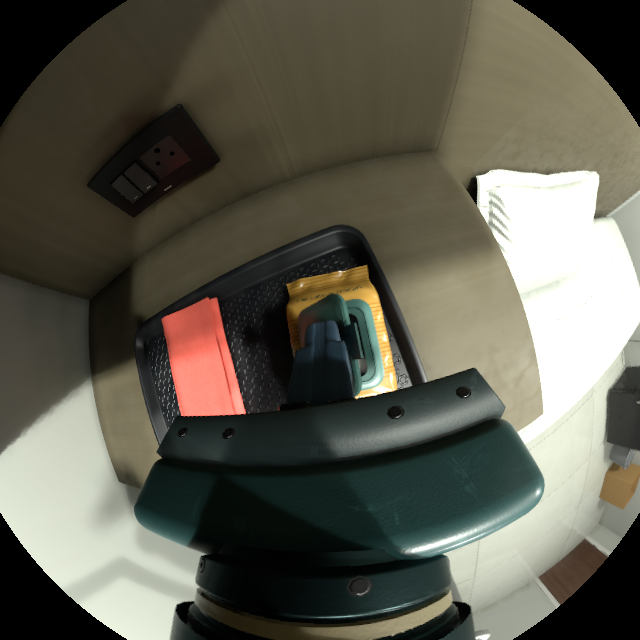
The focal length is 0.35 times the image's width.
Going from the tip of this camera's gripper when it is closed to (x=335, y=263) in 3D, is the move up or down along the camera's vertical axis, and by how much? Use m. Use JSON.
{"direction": "up", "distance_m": 0.072}

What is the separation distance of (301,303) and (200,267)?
16.9 cm

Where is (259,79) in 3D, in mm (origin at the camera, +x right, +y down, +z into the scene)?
(-57, -226, 118)

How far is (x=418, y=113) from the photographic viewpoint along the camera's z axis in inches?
7.17

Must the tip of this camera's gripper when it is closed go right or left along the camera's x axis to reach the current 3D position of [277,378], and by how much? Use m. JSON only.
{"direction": "left", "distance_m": 0.048}

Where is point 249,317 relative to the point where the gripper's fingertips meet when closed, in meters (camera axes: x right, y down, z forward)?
(-0.082, -0.013, 0.094)

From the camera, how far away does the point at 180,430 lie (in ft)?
0.207

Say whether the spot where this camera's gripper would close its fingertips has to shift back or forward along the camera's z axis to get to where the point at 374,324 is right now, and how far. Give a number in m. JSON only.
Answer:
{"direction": "forward", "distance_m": 0.044}

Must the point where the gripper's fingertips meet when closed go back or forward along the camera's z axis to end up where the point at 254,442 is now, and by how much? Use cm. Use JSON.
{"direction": "back", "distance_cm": 9.7}

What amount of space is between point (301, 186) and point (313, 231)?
0.080 meters

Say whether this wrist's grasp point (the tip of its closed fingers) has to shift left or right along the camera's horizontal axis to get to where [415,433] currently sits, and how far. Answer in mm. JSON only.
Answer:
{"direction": "right", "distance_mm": 21}

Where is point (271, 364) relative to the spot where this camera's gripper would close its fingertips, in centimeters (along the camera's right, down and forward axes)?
(-5.4, 3.8, 8.2)

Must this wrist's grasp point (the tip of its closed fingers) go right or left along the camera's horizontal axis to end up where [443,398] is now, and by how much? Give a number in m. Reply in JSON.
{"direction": "right", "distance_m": 0.032}

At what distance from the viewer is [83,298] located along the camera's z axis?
30.9 cm

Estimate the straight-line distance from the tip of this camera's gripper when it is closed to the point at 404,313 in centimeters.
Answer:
11.3

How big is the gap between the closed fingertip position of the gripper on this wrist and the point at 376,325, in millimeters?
66

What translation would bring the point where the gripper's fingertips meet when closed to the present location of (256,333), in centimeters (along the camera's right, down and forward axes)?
(-7.3, 0.5, 9.0)

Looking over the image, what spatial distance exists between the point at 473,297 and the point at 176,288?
386 millimetres

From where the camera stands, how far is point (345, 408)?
0.061m

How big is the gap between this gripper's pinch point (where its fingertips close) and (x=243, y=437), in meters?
0.101
